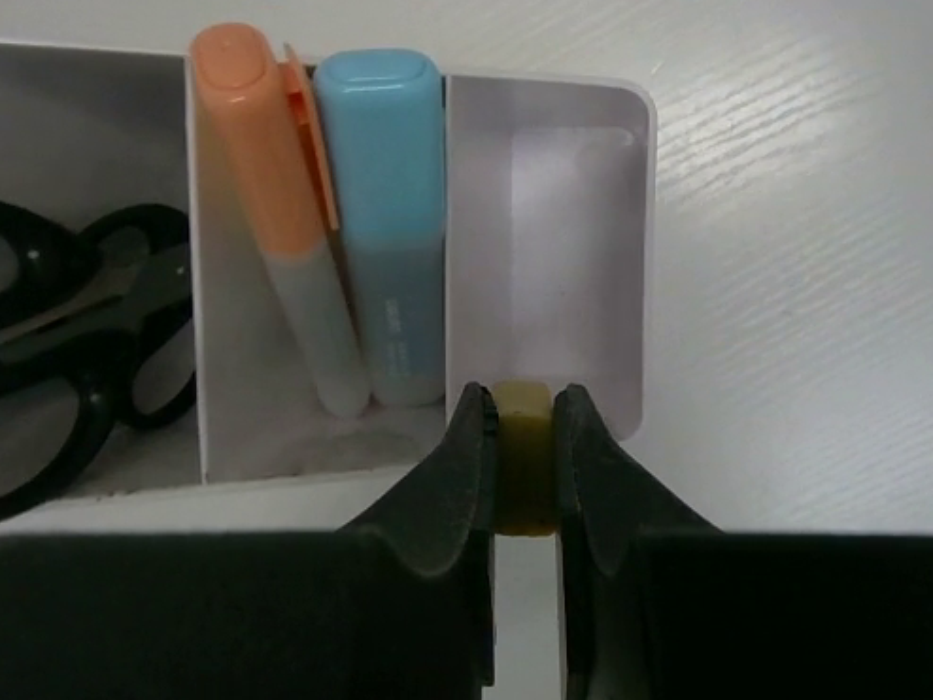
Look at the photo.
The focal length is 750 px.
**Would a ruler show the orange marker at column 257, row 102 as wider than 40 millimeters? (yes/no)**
no

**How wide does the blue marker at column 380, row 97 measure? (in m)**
roughly 0.022 meters

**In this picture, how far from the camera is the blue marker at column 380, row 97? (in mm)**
roughly 135 millimeters

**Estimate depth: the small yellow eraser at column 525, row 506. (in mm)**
roughly 117 millimeters

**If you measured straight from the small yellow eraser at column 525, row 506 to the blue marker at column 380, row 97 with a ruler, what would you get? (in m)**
roughly 0.076 meters

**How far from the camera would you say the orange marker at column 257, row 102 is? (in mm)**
roughly 124 millimeters

